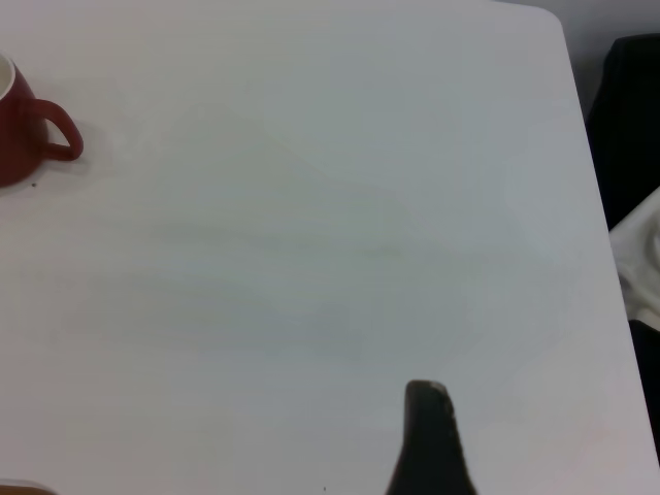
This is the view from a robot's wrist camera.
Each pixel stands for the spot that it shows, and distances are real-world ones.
Measure pixel 576,443 to pixel 57,95, straight line.

522 millimeters

Depth to pixel 576,443, please.

457 millimeters

Pixel 293,408 and pixel 644,307: which one is nearer to the camera?

Pixel 293,408

At what distance from the camera does pixel 426,167 appear?

574 millimeters

Which object lies further away from the lens, pixel 490,386 or pixel 428,471?

Pixel 490,386

From where this photo was taken, how far away is pixel 57,95?

573 millimeters

